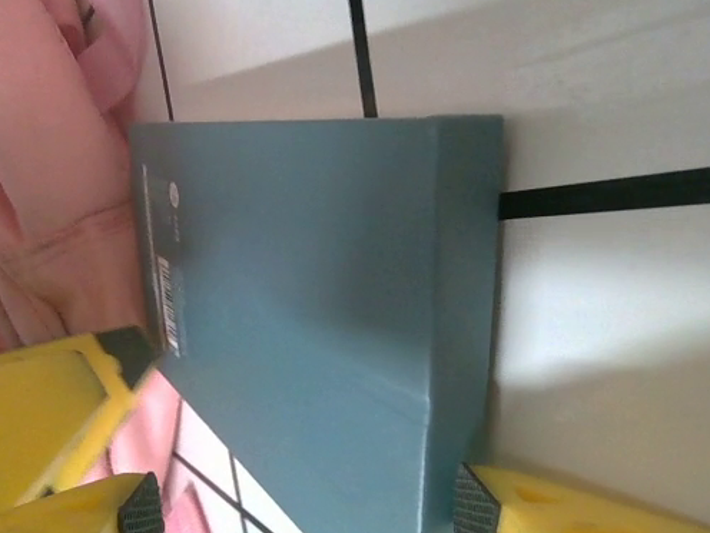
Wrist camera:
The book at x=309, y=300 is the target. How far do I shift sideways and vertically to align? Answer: Roughly 0.1 cm to the right and 2.3 cm up.
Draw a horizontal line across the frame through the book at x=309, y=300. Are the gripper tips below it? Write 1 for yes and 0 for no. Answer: 1.
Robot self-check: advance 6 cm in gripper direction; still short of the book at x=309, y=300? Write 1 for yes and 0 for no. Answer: 0
